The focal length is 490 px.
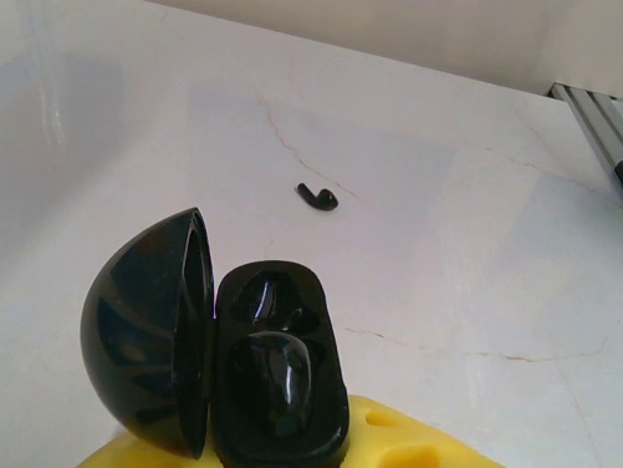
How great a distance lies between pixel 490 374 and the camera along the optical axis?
0.259 metres

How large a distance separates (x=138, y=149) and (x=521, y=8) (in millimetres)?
507

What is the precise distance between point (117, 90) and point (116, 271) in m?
0.392

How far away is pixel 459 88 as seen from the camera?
572mm

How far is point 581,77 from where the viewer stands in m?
0.651

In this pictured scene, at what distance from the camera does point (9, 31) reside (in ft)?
1.545

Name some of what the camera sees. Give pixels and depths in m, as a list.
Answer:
- worktop (476,273): 0.322 m
- black charging case (280,387): 0.068 m

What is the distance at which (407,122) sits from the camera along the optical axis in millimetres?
478

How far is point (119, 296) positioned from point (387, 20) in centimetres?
65.0

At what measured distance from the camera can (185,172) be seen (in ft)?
1.131

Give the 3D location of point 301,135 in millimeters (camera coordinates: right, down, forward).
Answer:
(-9, -84, 419)

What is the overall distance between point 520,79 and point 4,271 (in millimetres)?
642

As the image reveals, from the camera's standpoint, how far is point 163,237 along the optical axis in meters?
0.081

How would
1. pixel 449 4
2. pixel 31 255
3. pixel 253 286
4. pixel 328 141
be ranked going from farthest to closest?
1. pixel 449 4
2. pixel 328 141
3. pixel 31 255
4. pixel 253 286

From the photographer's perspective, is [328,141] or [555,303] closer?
[555,303]

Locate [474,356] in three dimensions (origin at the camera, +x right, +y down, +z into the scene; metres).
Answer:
(0.087, 0.066, 0.267)

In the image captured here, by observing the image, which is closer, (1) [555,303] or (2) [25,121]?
(1) [555,303]

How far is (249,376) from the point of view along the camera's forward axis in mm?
71
